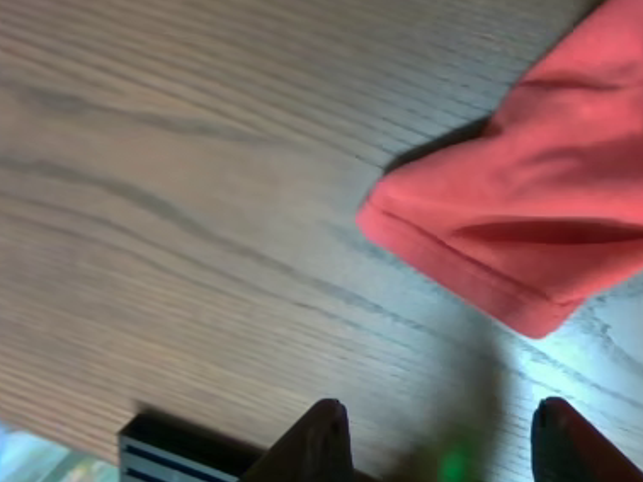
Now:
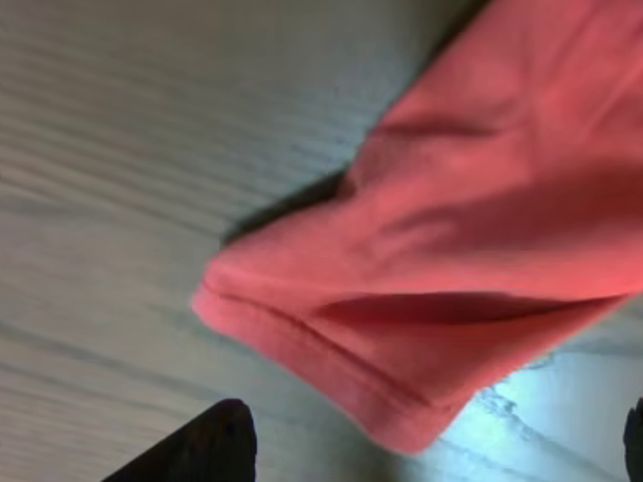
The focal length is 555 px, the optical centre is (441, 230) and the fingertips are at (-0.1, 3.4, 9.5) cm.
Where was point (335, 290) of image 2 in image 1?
[477, 211]
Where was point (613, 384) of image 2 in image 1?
out of view
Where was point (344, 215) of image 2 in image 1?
[491, 148]
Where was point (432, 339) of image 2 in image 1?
[553, 254]
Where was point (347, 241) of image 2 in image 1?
[491, 169]
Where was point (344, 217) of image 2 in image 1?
[491, 150]
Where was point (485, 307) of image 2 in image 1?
[599, 230]
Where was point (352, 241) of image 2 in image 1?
[496, 170]
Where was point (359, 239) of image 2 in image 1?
[501, 168]
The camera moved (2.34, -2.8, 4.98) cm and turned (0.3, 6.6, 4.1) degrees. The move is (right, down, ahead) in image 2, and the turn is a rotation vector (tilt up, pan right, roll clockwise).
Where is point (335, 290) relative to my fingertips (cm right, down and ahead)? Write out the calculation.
Same point in image 1: (477, 211)
Lens distortion: small
Corrected for the turn = (477, 211) rotated by (-0.3, -6.6, -4.1) degrees = (412, 214)
Disparity in x = 412 − 335 = 77 px
Pixels from centre = 412 − 441 = -29 px
Depth = (focal length × move right − pixels from centre × move ahead) ÷ disparity = (555 × 2.34 − (-29) × 4.98) ÷ 77 = (1298.7 − (-144.42)) ÷ 77 = 1443.12 ÷ 77 = 18.7 cm
Right of the camera = (x − centre x) × depth ÷ focal length = (335 − 441) × 18.7 ÷ 555 = -3.6 cm
Down from the camera = (y − centre y) × depth ÷ focal length = (290 − 230) × 18.7 ÷ 555 = 2.0 cm
Offset = (right, down, depth) − fingertips = (-3.6, 2.0, 18.7) − (-0.1, 3.4, 9.5) = (-3.5, -1.4, 9.2) cm
Between the fingers? no
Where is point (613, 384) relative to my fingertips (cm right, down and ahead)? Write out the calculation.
Same point in image 1: out of view, so can't triangulate
Depth by eye ≈ 21.7 cm
Right of the camera = (x − centre x) × depth ÷ focal length = (613 − 441) × 21.7 ÷ 555 = 6.7 cm
Down from the camera = (y − centre y) × depth ÷ focal length = (384 − 230) × 21.7 ÷ 555 = 6.0 cm
Offset = (right, down, depth) − fingertips = (6.7, 6.0, 21.7) − (-0.1, 3.4, 9.5) = (6.8, 2.6, 12.2) cm
Between the fingers? no
